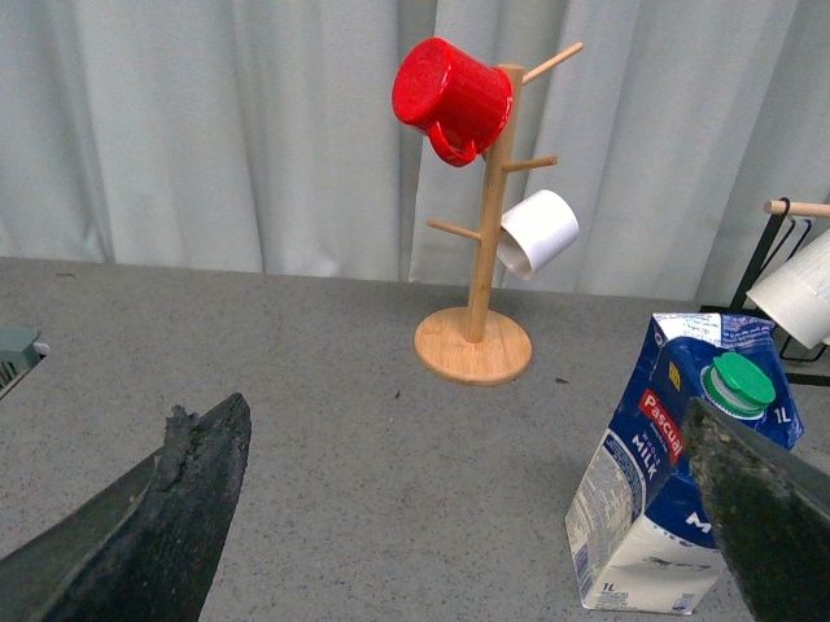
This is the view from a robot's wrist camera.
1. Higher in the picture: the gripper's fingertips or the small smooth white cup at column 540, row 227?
In the picture, the small smooth white cup at column 540, row 227 appears higher than the gripper's fingertips.
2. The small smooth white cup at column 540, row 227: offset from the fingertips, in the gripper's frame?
The fingertips will meet the small smooth white cup at column 540, row 227 after a gripper-frame move of 11.1 cm right, 10.5 cm down and 39.3 cm forward.
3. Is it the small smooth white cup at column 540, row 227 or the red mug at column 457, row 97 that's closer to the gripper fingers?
Measured against the small smooth white cup at column 540, row 227 and the red mug at column 457, row 97, the gripper tips sit closer to the red mug.
